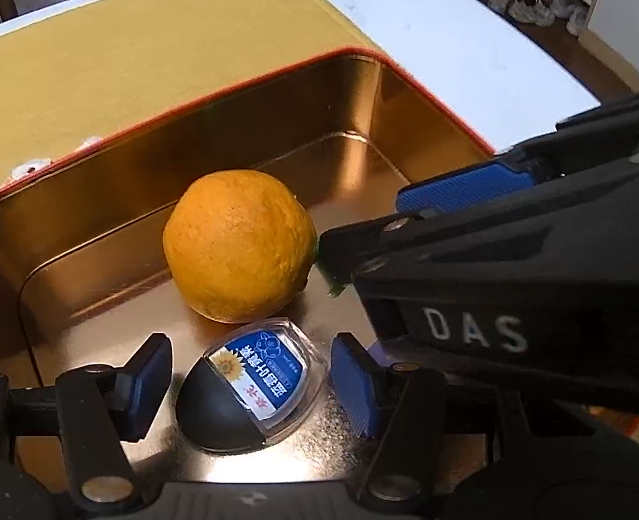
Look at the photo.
> depth from camera for the spot at pixel (48, 318)
About 177mm
> depth from camera for the orange located at (238, 245)
About 151mm
> depth from camera for the small domed capsule located at (249, 391)
About 157mm
> depth from camera for the spot at pixel (492, 151)
About 169mm
> depth from camera for the spot at pixel (215, 316)
About 165mm
> depth from camera for the spot at pixel (427, 68)
About 295mm
> How far back from the lens is the spot at pixel (424, 175)?
About 214mm
> Between the spot at pixel (31, 263) and the spot at pixel (217, 431), which is further from where the shot was taken?
The spot at pixel (31, 263)
